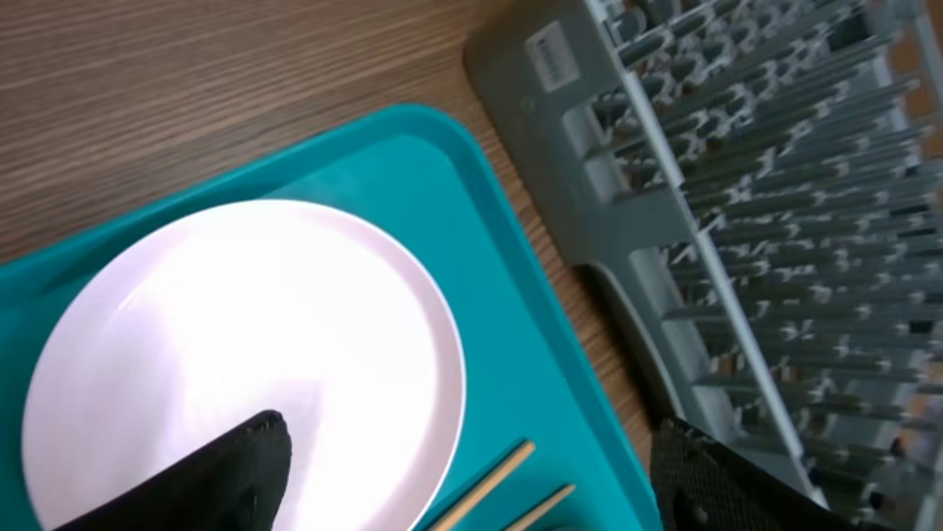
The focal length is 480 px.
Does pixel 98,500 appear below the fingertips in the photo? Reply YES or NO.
YES.
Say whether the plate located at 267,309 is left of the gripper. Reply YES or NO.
YES
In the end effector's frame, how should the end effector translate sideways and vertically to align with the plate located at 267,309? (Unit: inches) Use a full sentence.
To center the plate located at 267,309 on the tool axis, the gripper moves 4.0 in to the left and 2.0 in down.
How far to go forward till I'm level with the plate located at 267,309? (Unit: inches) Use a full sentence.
The axial distance from the jaws to the plate located at 267,309 is 5.2 in.
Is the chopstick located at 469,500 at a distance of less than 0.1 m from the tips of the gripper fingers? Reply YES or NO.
NO
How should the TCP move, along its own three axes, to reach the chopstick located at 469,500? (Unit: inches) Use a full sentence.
The fingertips will meet the chopstick located at 469,500 after a gripper-frame move of 0.1 in to the left, 6.9 in down and 4.8 in forward.
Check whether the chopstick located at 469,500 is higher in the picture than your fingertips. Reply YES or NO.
NO.
